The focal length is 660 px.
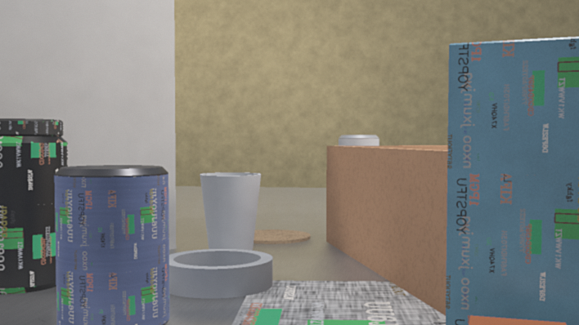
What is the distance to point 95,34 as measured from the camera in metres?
0.705

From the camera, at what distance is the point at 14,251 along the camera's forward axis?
1.796ft

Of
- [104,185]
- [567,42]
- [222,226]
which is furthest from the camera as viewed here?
[222,226]

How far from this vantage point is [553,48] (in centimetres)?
33.1

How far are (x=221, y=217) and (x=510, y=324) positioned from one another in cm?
43.9

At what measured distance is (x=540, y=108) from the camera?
334mm

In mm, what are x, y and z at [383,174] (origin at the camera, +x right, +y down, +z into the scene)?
(87, 11, 615)

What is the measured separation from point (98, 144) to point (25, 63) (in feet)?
0.362

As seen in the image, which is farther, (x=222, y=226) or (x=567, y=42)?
(x=222, y=226)

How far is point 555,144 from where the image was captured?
0.332m

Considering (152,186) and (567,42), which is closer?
(567,42)

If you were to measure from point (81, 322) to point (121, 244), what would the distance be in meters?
0.056

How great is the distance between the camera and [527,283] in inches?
13.35

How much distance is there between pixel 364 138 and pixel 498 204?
506 millimetres

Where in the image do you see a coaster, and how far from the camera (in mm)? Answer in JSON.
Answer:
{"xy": [280, 236], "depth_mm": 849}

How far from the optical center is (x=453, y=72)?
13.82 inches

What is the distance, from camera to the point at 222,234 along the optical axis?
2.325 feet

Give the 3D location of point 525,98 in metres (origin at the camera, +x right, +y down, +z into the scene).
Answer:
(0.120, -0.033, 0.337)

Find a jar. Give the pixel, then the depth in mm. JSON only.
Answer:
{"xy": [11, 202], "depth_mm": 546}

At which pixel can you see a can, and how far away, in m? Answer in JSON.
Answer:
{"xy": [112, 251], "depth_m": 0.418}

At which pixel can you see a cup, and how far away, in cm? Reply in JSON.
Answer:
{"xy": [231, 208], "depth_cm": 70.4}
